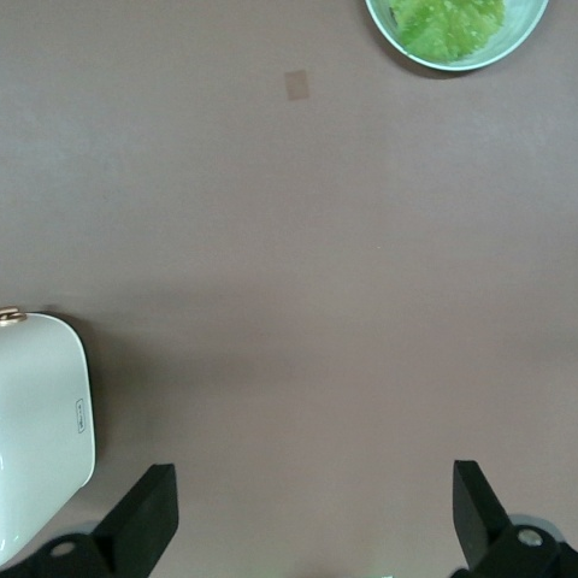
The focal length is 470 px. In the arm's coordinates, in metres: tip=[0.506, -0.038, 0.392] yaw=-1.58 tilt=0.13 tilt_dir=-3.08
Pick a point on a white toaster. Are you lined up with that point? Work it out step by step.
White toaster: pixel (25, 426)
Where the gripper would land: (334, 273)
Gap right in the image: about -0.306 m
Gap up in the image: about -0.125 m
Image right, in the arm's axes = (cos(yaw), sin(yaw)) = (cos(-1.58), sin(-1.58)) = (-0.009, -1.000)
Image up, in the arm's axes = (-sin(yaw), cos(yaw)) = (1.000, -0.009)
Move = gap right * image right + gap up * image up = -0.306 * (-0.009, -1.000) + (-0.125) * (1.000, -0.009) = (-0.122, 0.307) m
Goal = tip + move = (0.506, -0.038) + (-0.122, 0.307) = (0.384, 0.269) m
Length of the move = sqrt((-0.122)^2 + 0.307^2) = 0.330 m
Lined up (within 0.02 m)? 0.330 >= 0.02, so no
